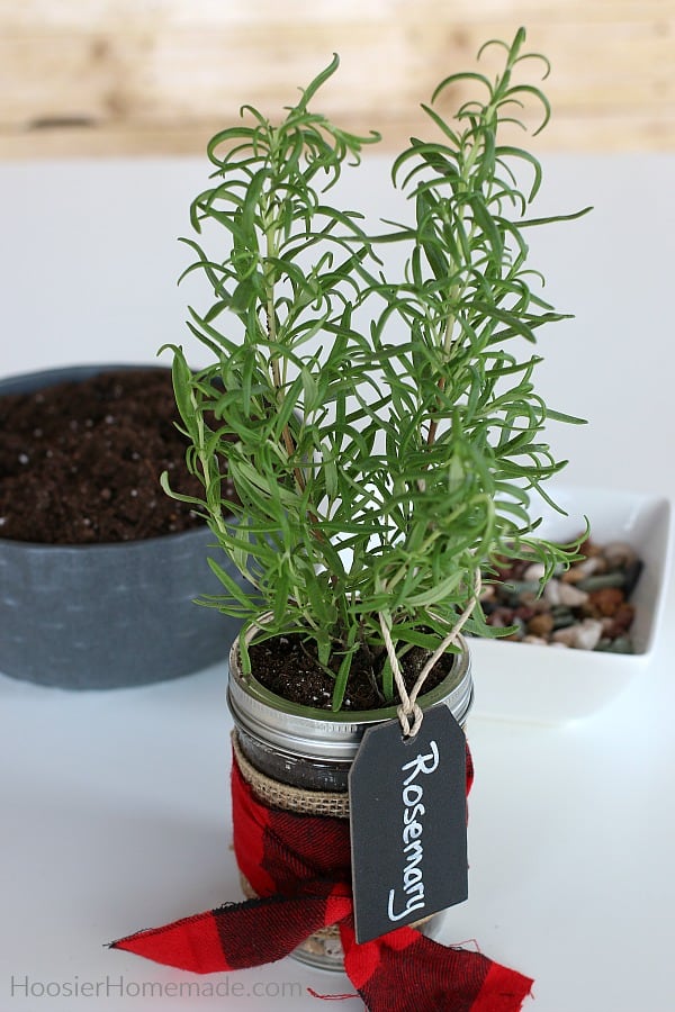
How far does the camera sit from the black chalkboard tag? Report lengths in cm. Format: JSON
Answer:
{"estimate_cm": 63.7}
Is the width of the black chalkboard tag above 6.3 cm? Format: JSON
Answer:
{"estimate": false}
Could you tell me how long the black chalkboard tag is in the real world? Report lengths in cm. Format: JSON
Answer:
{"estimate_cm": 7.8}
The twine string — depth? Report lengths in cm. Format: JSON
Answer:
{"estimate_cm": 62.3}
